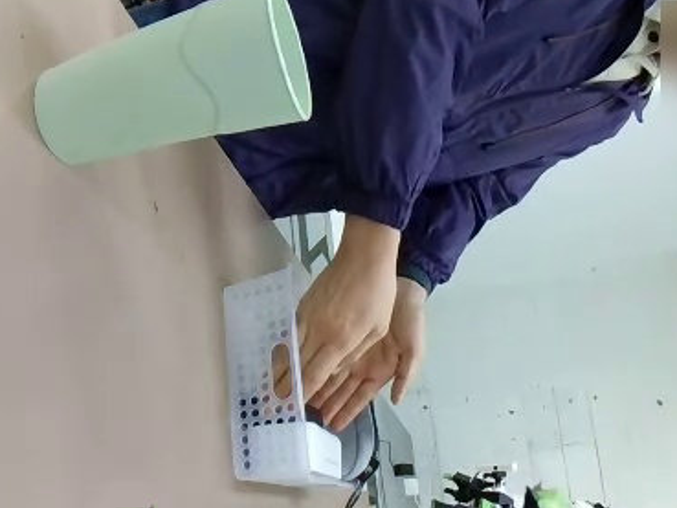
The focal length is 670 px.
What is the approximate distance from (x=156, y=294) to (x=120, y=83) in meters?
0.196

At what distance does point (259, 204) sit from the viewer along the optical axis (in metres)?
0.859

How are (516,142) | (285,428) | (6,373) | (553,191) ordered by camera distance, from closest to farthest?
(6,373), (285,428), (516,142), (553,191)

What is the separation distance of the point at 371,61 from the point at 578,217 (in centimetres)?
298.2

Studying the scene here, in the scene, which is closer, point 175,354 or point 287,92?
point 287,92

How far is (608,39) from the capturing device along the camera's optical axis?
74.6cm

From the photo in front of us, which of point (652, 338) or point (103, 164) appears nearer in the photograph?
point (103, 164)

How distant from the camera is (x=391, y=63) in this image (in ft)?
1.915

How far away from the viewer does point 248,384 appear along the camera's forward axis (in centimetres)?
61.2

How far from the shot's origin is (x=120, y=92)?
1.201 ft

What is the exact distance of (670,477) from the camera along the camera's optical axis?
3023 mm

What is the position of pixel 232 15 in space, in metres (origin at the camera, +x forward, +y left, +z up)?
(0.349, 0.057, 0.133)

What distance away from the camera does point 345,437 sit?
746 millimetres

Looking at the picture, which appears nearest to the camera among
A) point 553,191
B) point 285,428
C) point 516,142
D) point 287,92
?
point 287,92

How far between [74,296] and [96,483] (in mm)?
117

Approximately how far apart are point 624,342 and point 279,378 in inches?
129.93

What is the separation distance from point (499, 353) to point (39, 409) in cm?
349.0

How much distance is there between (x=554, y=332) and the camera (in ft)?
11.757

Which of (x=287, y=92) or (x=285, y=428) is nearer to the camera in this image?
(x=287, y=92)

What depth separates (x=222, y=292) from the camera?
25.86 inches

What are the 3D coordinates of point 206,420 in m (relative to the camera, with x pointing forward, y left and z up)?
(0.554, 0.114, -0.144)

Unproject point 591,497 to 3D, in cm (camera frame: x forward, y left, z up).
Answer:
(310.3, -132.8, -122.7)

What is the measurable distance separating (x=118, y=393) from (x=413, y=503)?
2231mm
